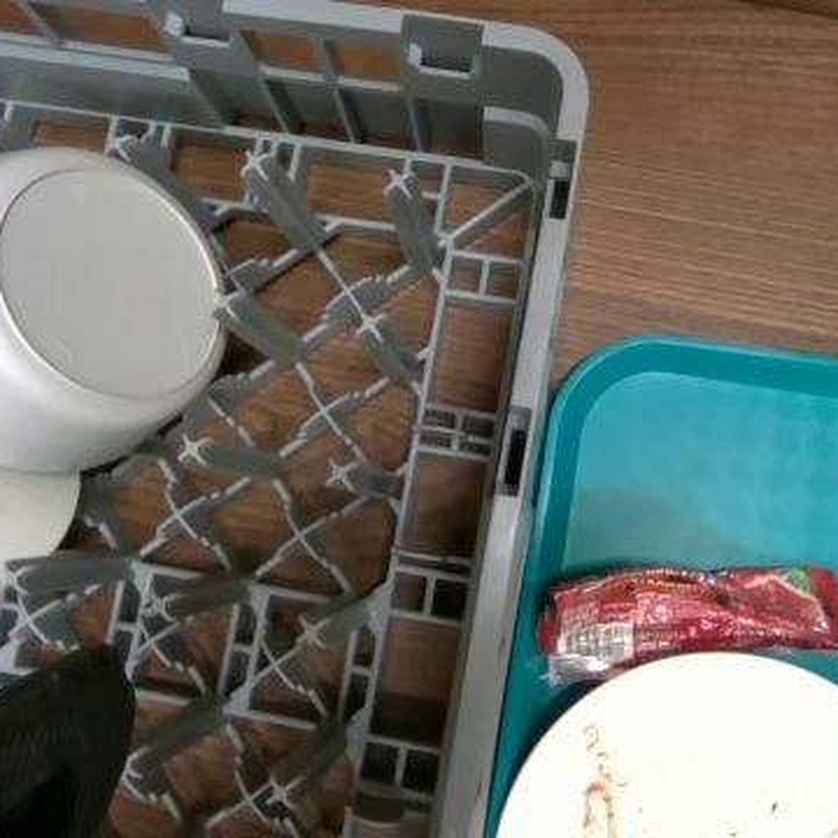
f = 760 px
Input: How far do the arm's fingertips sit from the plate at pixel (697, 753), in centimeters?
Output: 25.9 cm
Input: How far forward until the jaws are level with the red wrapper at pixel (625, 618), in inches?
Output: 6.9 in
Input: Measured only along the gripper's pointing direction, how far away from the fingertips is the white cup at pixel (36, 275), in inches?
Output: 6.3 in
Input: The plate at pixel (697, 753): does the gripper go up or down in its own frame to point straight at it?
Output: down
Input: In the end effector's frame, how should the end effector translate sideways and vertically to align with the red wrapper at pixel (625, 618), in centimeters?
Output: 5.4 cm right, 14.1 cm down
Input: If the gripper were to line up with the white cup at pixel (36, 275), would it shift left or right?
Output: left
